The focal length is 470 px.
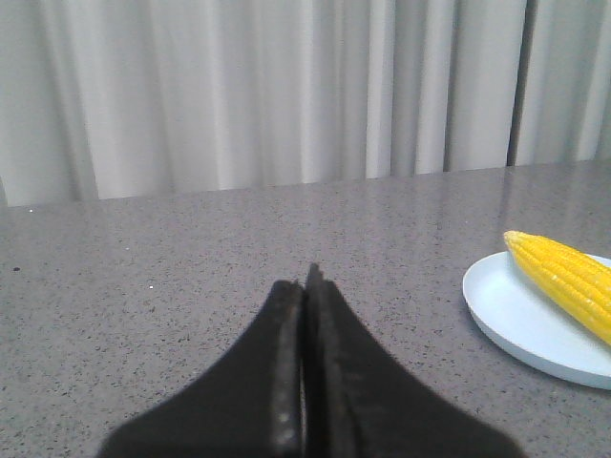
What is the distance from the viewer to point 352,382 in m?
0.07

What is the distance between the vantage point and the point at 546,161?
2.708 feet

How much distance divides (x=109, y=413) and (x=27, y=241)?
0.35 meters

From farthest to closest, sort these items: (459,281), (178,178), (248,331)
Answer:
(178,178)
(459,281)
(248,331)

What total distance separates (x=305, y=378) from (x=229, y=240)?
1.526 feet

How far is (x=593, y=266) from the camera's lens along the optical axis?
1.277 ft

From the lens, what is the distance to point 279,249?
21.18 inches

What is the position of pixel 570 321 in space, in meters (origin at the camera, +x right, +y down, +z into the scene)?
(0.218, 0.094, 0.391)

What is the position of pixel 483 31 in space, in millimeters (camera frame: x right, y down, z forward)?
(273, -273, 728)

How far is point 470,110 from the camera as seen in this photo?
0.78 m

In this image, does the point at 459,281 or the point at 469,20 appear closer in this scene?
the point at 459,281

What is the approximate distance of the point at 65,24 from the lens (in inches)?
25.18

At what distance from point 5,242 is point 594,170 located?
2.825 feet

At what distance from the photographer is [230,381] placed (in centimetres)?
7.2

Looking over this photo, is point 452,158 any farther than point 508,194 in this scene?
Yes

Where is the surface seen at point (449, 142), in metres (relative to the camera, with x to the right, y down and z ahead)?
(0.243, -0.111, 0.800)

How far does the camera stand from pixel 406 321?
403mm

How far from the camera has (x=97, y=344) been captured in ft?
1.27

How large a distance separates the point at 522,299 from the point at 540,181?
36.2cm

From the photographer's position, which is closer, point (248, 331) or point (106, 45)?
point (248, 331)

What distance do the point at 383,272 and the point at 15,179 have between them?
0.55 m

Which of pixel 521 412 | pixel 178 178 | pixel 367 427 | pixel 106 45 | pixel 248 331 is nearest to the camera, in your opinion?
pixel 367 427

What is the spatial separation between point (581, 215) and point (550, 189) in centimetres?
9.5
